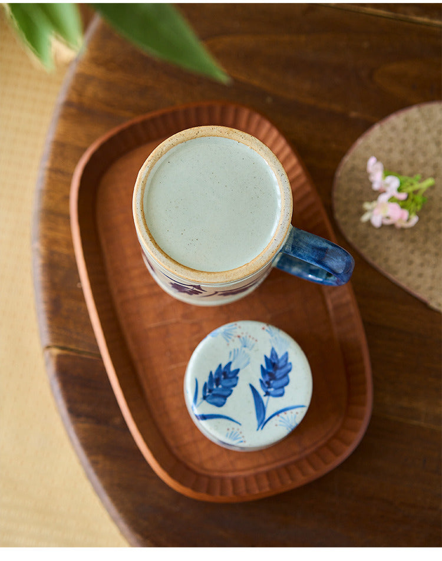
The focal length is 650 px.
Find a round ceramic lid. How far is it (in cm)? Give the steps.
Position in the image: (247, 386)
Edge pixels: (215, 442), (278, 329)
Apparent span = √((278 − 215)² + (442 − 329)²) = 129 px
Actual span ≈ 7.9 cm
Distance = focal length × actual span / apparent span = 650 × 7.9 / 129 = 39.8 cm
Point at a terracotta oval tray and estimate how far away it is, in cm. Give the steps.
Position in the image: (176, 326)
Edge pixels: (108, 134), (300, 485)
Apparent span = √((300 − 108)² + (485 − 134)²) = 400 px
Actual span ≈ 26.0 cm
Distance = focal length × actual span / apparent span = 650 × 26.0 / 400 = 42.2 cm
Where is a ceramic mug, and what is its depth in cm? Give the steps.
Position in the image: (223, 219)
Edge pixels: (139, 170), (337, 284)
Apparent span = √((337 − 139)² + (284 − 170)²) = 228 px
Actual span ≈ 11.9 cm
Distance = focal length × actual span / apparent span = 650 × 11.9 / 228 = 33.9 cm
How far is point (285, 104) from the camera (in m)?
0.453
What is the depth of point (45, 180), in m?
0.441
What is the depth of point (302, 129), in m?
0.452
